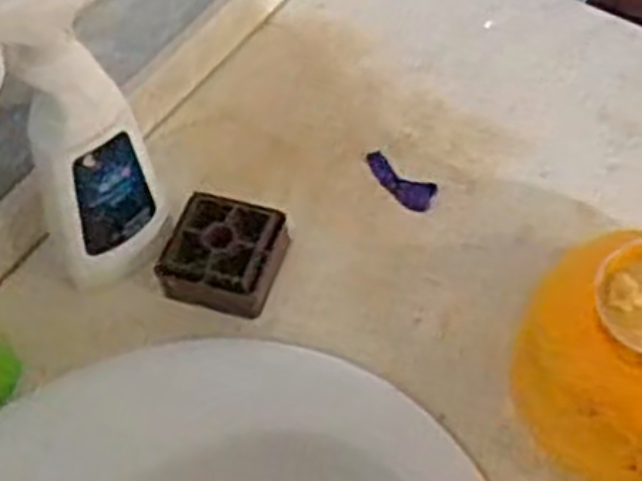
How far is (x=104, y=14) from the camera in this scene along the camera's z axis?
2.660 ft

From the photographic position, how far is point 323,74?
0.913 meters

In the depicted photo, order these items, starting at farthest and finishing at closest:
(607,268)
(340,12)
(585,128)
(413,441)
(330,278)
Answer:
(340,12) > (585,128) > (330,278) > (413,441) > (607,268)

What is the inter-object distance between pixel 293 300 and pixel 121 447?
15.7 cm

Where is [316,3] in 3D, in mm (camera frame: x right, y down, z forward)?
(-4, -231, 974)

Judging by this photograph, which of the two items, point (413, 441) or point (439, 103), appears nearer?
point (413, 441)

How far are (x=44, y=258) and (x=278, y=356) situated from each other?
0.204m

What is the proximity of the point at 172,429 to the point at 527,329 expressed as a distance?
250mm

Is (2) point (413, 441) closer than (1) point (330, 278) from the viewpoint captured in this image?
Yes

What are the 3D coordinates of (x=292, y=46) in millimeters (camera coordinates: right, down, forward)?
(-26, -181, 935)

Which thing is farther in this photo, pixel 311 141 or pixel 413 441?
pixel 311 141

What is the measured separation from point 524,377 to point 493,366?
3.4cm

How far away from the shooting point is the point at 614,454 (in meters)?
0.651

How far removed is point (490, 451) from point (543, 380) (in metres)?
0.059

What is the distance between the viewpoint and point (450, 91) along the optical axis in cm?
89.3

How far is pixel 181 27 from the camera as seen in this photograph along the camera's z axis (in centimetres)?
88.2

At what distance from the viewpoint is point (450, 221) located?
803 millimetres

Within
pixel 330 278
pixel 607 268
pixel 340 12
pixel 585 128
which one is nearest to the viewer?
pixel 607 268

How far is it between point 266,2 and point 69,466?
18.74 inches

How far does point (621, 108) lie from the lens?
865 millimetres

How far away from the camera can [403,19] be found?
95.7 centimetres

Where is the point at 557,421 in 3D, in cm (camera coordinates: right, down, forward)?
(15.7, 12.0, 66.7)

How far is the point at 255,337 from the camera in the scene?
742 mm
